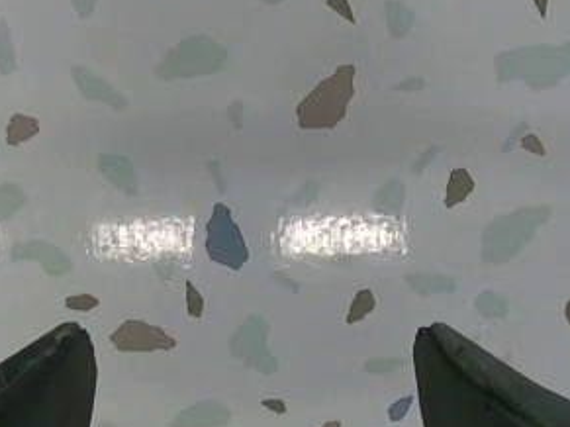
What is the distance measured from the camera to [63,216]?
238 mm

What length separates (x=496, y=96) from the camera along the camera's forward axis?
0.234 metres

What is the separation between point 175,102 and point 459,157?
0.088 metres

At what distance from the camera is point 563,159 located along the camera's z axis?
0.241 meters

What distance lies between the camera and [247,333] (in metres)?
0.253

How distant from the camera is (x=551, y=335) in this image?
0.258 m

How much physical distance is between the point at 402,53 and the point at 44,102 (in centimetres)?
10.7

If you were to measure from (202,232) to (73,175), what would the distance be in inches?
1.70

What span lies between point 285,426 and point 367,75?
121mm

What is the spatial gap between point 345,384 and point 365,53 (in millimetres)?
109

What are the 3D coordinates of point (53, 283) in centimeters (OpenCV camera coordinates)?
(-7.4, 2.2, 24.4)

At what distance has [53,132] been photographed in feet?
0.755

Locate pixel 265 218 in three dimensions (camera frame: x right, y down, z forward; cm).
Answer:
(-0.6, 0.2, 24.1)

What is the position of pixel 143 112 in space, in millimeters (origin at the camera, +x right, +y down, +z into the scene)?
(-42, -30, 230)

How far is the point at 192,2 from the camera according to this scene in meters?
0.222

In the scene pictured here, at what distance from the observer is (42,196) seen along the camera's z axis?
236mm

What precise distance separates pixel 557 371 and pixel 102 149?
16.7 centimetres

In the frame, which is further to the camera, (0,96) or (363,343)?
(363,343)

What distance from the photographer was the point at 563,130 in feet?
0.781

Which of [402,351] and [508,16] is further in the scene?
[402,351]

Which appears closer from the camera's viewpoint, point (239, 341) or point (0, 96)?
point (0, 96)
